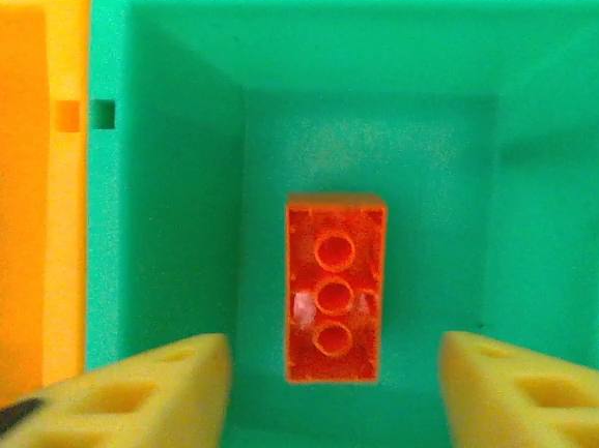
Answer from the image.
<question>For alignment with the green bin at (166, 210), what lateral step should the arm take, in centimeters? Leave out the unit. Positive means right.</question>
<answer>-4.4</answer>
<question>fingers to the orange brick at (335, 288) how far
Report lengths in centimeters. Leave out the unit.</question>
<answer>2.8</answer>
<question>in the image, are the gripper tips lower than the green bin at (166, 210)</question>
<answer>yes</answer>
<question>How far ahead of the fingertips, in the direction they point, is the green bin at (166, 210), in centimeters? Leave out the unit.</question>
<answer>2.8</answer>
